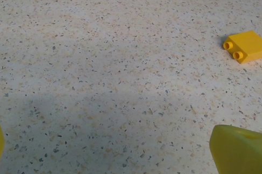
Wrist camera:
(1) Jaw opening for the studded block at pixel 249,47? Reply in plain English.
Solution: 1.5 inches
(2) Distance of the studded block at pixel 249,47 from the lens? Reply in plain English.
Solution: Approximately 9.1 inches.
